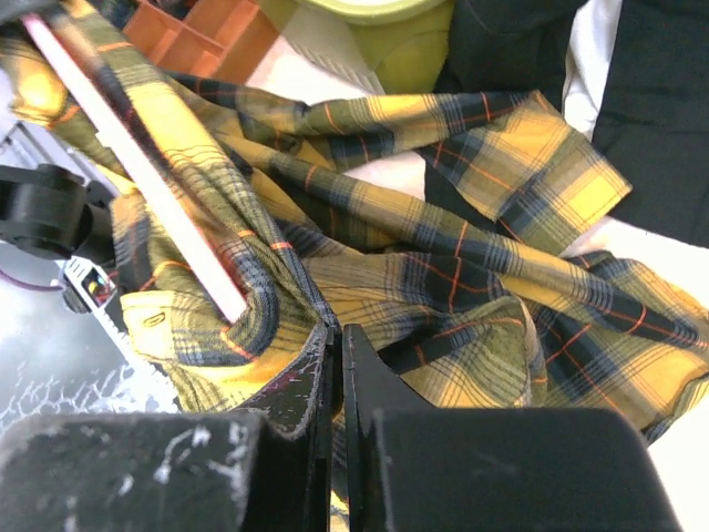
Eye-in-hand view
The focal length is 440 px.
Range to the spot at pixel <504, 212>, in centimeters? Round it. It's roughly 37 cm from the lens.
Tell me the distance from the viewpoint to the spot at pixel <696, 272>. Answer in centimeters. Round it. 35 cm from the camera.
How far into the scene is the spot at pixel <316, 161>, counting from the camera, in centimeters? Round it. Roughly 44 cm.
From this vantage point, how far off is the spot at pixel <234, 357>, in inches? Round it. Around 5 in.
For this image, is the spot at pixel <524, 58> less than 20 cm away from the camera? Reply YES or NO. NO.
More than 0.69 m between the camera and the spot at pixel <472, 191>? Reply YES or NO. NO.
